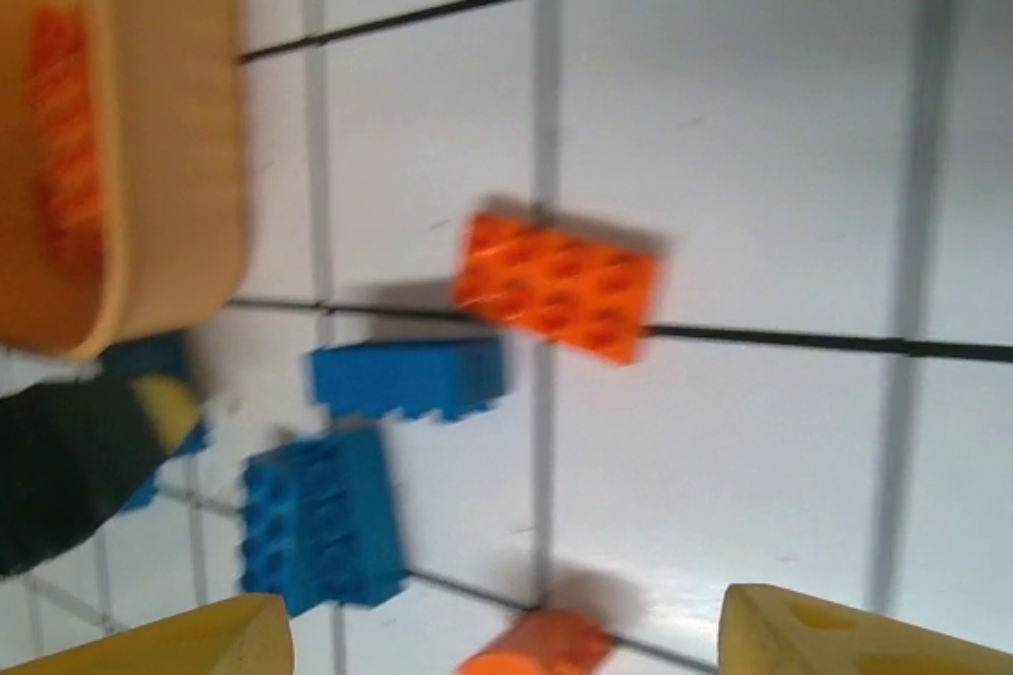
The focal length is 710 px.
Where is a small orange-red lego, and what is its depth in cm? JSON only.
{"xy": [577, 291], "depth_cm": 20.6}
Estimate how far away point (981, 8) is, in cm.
15.2
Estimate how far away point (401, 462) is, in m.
0.268
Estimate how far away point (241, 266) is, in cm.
29.4
